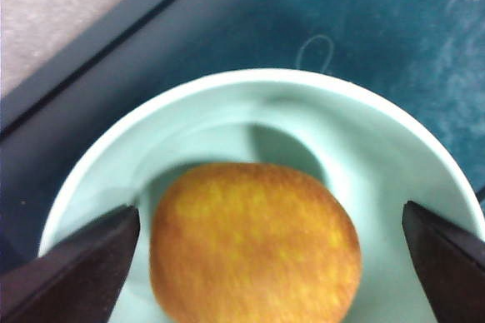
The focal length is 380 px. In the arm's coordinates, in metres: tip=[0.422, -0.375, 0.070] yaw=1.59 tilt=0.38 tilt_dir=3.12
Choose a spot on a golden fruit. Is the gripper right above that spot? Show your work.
Golden fruit: pixel (254, 243)
Where the gripper would land: (275, 214)
Error right in the image ~ -0.006 m
Error up in the image ~ -0.005 m
Image right, in the arm's axes = (cos(yaw), sin(yaw)) = (cos(1.59), sin(1.59)) = (-0.019, 1.000)
Image up, in the arm's axes = (-sin(yaw), cos(yaw)) = (-1.000, -0.019)
Move = error right * image right + error up * image up = -0.006 * (-0.019, 1.000) + (-0.005) * (-1.000, -0.019) = (0.005, -0.006) m
New position = tip + move = (0.422, -0.375) + (0.005, -0.006) = (0.427, -0.381) m
Distance to move = sqrt(0.005**2 + (-0.006)**2) = 0.008 m
Lined up (within 0.02 m)? 0.008 < 0.02, so yes
